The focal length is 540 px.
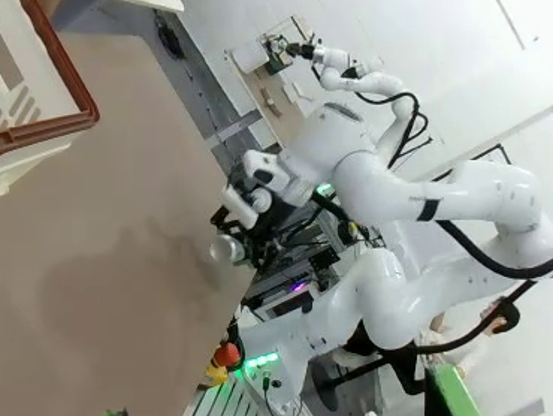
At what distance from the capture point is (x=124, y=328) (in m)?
0.662

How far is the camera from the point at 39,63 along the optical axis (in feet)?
1.377

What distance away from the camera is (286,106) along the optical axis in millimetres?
3182

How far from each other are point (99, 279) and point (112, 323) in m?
0.062

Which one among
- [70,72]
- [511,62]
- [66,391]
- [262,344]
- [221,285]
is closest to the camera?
[70,72]

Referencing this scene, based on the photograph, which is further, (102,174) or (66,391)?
(102,174)

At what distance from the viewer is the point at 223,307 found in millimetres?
940

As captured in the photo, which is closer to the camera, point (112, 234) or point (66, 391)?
point (66, 391)

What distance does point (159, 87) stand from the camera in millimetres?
1159

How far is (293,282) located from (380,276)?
2.176 metres

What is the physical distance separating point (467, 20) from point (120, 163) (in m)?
4.006

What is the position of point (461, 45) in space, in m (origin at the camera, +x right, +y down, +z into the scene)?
(1.528, -1.344, 4.166)

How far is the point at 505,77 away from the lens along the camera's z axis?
4.108m

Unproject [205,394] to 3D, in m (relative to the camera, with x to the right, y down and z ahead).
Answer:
(-0.133, 0.351, 0.975)

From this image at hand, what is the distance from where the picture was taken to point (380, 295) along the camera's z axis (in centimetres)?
105.1

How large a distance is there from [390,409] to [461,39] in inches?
117.84

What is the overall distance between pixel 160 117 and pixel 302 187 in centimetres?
37.8

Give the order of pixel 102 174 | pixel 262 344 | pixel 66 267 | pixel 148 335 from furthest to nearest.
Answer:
pixel 262 344 → pixel 102 174 → pixel 148 335 → pixel 66 267

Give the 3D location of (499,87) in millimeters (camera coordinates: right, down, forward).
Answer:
(1850, -1003, 4150)

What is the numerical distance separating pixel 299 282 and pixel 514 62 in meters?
2.591

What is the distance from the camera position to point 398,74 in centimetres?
439.8

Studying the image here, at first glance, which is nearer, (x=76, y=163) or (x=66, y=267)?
(x=66, y=267)

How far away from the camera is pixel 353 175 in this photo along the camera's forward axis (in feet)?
2.799
